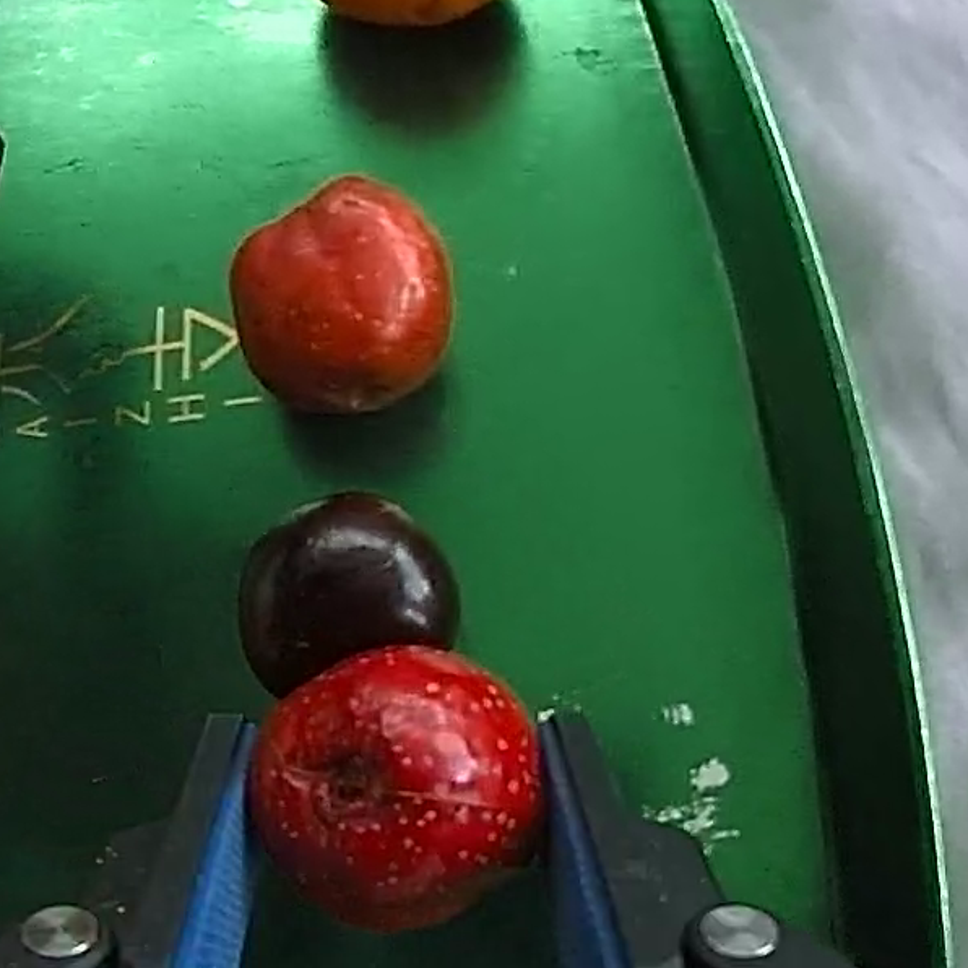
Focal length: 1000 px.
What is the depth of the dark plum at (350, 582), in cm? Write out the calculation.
Physical size ≈ 2.8 cm
Endpoints: (237, 616), (444, 556)
Size in pixels = √((444 − 237)² + (616 − 556)²) = 216 px
Depth = focal length × physical size / size in pixels = 1000 × 2.8 / 216 = 13.0 cm
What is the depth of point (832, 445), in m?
0.120
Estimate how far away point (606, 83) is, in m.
0.170
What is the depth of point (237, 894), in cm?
10.0
